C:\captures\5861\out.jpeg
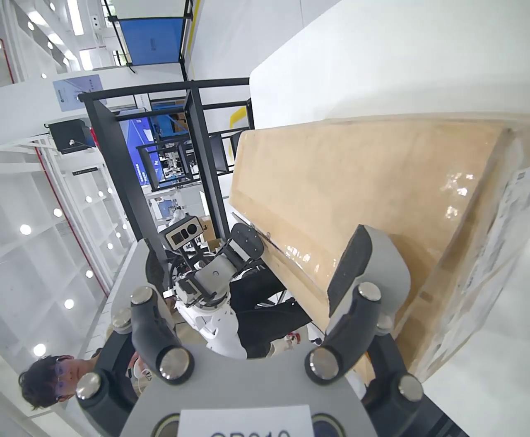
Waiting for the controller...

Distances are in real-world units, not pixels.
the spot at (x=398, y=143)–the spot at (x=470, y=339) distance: 0.30 metres.
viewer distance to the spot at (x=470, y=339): 0.23 metres.
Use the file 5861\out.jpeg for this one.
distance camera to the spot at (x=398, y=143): 0.11 metres.
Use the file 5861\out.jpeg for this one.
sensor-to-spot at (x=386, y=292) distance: 0.07 metres.
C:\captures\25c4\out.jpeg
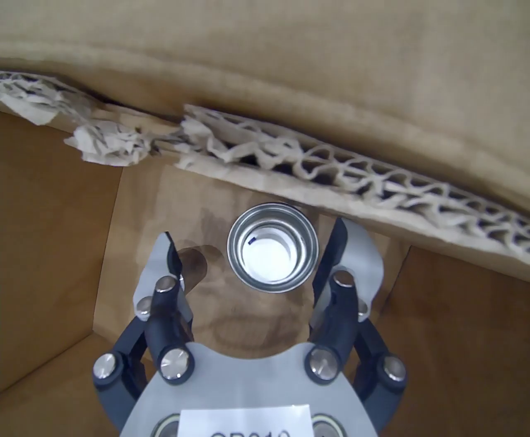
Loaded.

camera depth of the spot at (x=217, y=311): 0.20 metres.
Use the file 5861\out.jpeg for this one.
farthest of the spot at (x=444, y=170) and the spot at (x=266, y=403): The spot at (x=444, y=170).
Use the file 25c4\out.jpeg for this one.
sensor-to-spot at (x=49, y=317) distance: 0.17 metres.
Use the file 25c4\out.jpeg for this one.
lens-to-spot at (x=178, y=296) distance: 0.08 metres.
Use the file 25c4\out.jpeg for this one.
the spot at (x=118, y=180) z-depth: 0.20 metres.
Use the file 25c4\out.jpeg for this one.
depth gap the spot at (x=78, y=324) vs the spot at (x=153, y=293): 0.12 metres.
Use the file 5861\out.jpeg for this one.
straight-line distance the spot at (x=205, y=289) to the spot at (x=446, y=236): 0.27 metres.
